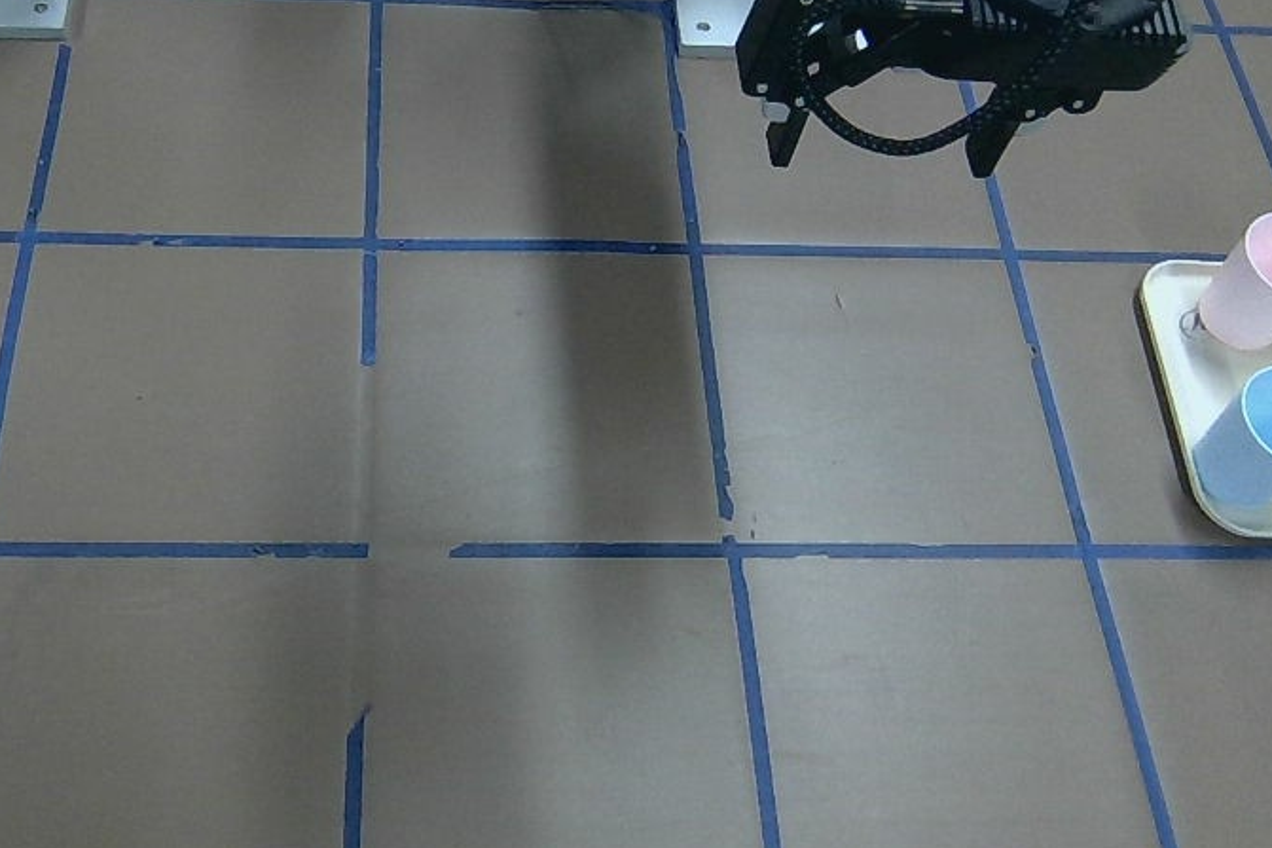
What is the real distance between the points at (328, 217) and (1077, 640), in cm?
58.6
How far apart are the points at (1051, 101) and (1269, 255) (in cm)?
49.6
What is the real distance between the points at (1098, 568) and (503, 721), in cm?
40.7
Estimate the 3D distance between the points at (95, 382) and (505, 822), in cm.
39.8
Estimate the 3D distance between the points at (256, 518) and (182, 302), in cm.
17.7
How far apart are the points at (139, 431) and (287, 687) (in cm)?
20.5
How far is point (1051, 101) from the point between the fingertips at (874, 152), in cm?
7.5
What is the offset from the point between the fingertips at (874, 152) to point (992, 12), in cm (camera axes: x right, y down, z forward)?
-1.6, -1.8, -17.7
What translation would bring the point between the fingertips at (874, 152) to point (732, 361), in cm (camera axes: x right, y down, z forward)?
0.2, 9.7, 33.7
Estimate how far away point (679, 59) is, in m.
1.069
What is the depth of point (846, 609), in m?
0.844
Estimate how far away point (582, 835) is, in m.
0.770
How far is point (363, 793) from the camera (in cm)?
77.2
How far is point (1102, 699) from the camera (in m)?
0.827
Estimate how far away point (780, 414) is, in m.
0.912
